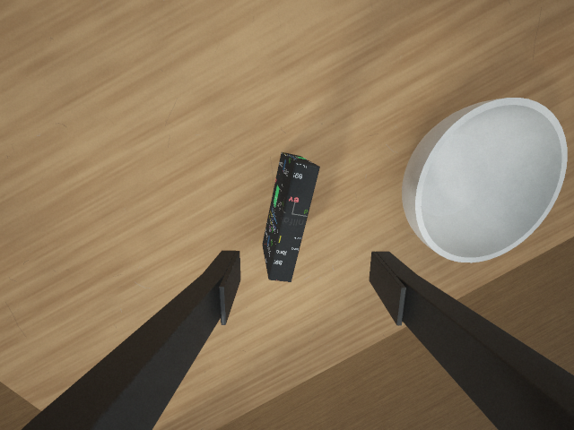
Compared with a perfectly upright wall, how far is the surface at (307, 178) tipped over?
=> ~90°
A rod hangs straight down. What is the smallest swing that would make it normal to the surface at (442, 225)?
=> ~45°
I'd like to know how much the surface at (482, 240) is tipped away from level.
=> ~75°
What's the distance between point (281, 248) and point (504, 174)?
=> ~19.1 centimetres
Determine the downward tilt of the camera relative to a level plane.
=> ~69°
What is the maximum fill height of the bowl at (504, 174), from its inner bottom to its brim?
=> ~3.9 centimetres
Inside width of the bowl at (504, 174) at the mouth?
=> ~10.2 centimetres
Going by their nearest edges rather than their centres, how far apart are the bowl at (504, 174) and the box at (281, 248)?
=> ~6.7 centimetres
